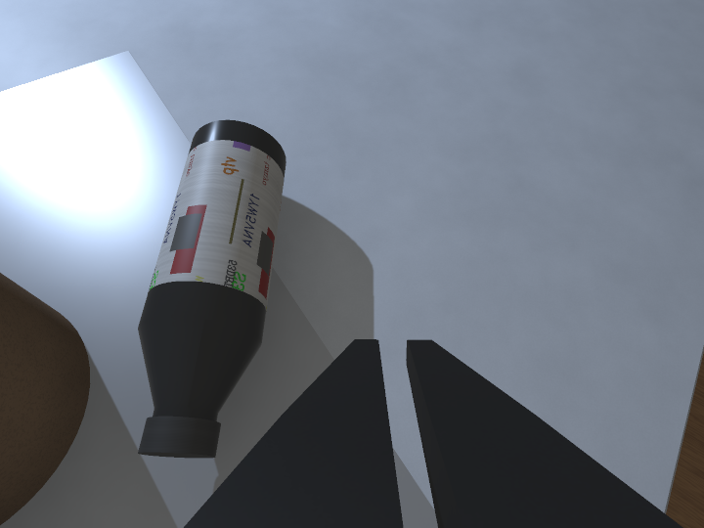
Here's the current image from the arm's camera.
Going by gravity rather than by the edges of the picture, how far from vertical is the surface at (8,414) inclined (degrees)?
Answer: 1
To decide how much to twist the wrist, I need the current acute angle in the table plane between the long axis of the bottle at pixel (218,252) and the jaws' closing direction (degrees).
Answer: 89
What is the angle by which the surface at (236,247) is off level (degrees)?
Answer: 32
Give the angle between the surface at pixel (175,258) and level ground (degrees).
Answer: 23
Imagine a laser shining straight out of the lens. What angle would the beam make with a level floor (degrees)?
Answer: 61
